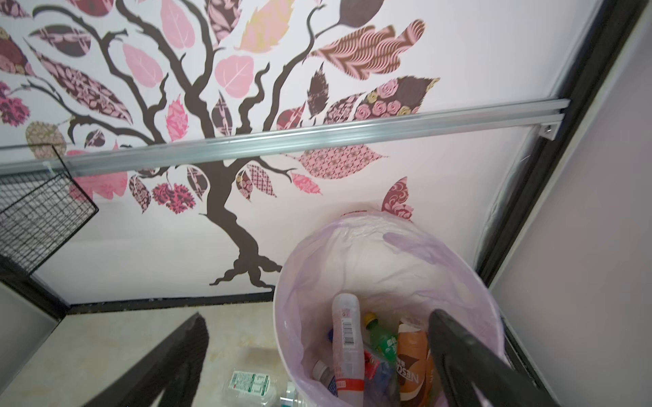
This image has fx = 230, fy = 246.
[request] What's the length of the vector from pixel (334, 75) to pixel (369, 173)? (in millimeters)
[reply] 194 mm
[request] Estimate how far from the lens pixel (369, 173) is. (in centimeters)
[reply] 47.1 cm
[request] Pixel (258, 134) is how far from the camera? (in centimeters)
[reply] 38.9 cm
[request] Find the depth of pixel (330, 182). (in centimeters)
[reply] 48.3 cm
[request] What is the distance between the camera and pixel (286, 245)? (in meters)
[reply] 0.583 m
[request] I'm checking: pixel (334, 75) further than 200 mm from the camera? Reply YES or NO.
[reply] YES
